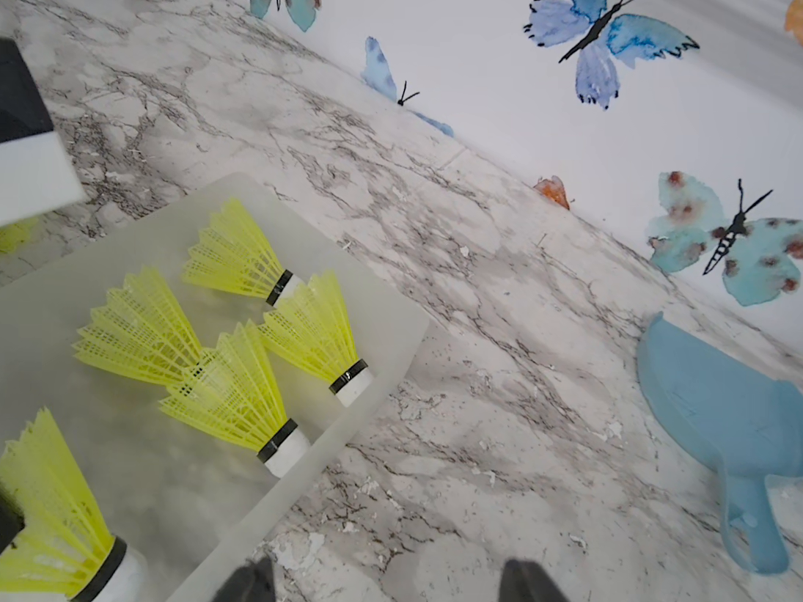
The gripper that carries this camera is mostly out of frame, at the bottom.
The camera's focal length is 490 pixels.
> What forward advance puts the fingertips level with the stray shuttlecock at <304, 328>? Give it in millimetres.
188 millimetres more.
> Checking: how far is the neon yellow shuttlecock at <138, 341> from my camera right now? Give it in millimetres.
252 millimetres from the camera.
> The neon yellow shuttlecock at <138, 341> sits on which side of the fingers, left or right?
Should be left.
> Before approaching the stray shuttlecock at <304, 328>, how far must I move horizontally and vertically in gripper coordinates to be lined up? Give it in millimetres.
Aligning the claw with the stray shuttlecock at <304, 328> in the gripper frame takes 42 millimetres to the left and 45 millimetres down.
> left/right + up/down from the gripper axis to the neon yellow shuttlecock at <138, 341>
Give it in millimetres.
Go 122 millimetres to the left and 36 millimetres down.
